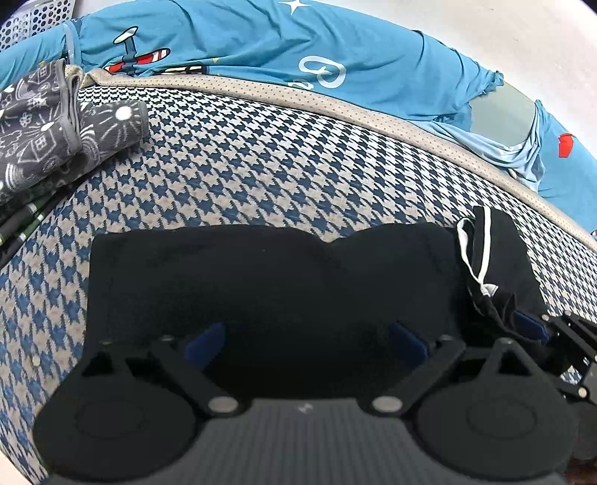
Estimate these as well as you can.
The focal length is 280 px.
the point at (x=330, y=287) depth estimate: 19.2 cm
farthest of the point at (x=211, y=209) and the point at (x=482, y=118): the point at (x=482, y=118)
true distance the point at (x=332, y=127) to the point at (x=158, y=294): 30.8 cm
farther from viewpoint the point at (x=387, y=405) vs the point at (x=332, y=127): the point at (x=332, y=127)
more distant: the point at (x=271, y=239) or the point at (x=158, y=294): the point at (x=271, y=239)
Distance (the point at (x=271, y=239), the point at (x=211, y=209)): 7.1 cm
